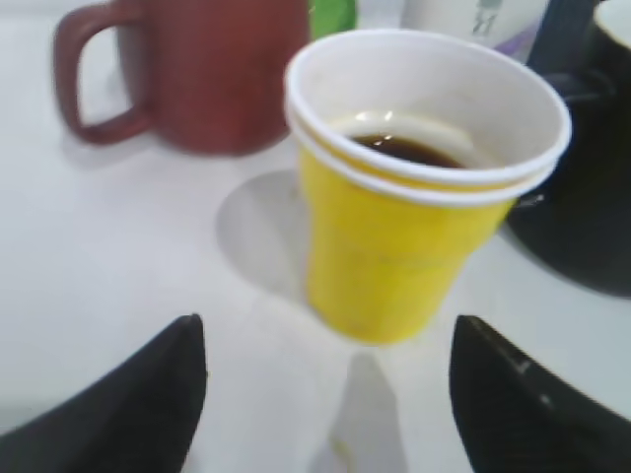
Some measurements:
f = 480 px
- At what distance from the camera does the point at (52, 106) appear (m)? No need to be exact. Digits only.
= 0.25
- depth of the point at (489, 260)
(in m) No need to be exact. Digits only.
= 0.19
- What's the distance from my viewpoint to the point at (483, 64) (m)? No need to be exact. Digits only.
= 0.14
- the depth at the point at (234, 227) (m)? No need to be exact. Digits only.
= 0.20
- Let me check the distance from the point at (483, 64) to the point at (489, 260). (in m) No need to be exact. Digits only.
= 0.08
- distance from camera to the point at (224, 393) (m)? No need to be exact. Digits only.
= 0.14
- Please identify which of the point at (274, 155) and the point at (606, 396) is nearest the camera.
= point at (606, 396)
